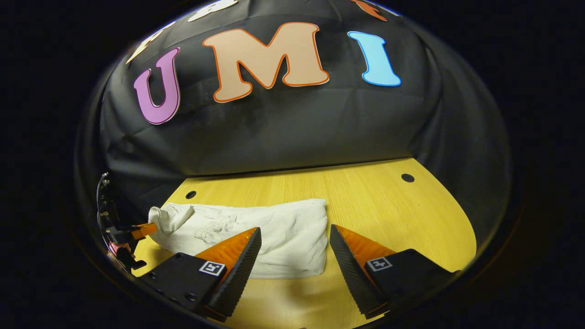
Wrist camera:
Depth of the spot at pixel (387, 139) from the viewer? Tell me briefly.
=> 470 millimeters, roughly.
The spot at pixel (377, 184) or the spot at pixel (203, 179): which one is nearer the camera? Answer in a sentence.
=> The closer one is the spot at pixel (377, 184).
camera to the spot at pixel (297, 87) distance pls
Answer in a sentence.
=> It's 393 millimeters away.
Find the depth of the spot at pixel (402, 222). Tell me briefly.
=> About 279 millimeters.
Estimate how far the spot at pixel (220, 103) lies from the spot at pixel (377, 184) in the physical scene. Answer in a sentence.
=> My estimate is 602 millimeters.
